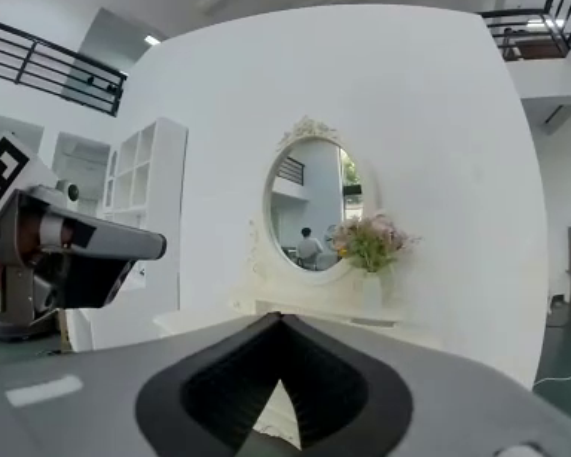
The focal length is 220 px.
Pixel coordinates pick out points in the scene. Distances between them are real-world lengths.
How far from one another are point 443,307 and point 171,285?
1.509 metres

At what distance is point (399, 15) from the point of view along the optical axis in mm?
738

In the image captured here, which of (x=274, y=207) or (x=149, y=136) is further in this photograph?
(x=149, y=136)

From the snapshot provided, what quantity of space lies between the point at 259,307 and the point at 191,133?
1285 millimetres

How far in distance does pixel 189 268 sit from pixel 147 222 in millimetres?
394

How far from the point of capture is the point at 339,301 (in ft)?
2.716

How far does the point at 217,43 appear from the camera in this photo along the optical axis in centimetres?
140.1

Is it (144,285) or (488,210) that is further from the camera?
(144,285)

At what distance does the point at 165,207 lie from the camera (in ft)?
4.516

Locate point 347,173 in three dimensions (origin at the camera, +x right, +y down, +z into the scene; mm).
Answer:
(252, -222, 878)

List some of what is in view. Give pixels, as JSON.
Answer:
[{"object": "mirror", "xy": [310, 203]}]

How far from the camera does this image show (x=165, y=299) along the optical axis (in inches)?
54.09

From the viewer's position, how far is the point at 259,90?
1129mm

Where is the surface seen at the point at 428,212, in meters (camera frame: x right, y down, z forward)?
(0.500, -0.050, 0.707)

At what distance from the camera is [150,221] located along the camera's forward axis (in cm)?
128.5

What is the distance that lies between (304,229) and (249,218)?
304mm

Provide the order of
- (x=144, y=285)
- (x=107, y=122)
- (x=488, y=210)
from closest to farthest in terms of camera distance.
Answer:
1. (x=488, y=210)
2. (x=144, y=285)
3. (x=107, y=122)

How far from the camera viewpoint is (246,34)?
1.239 m
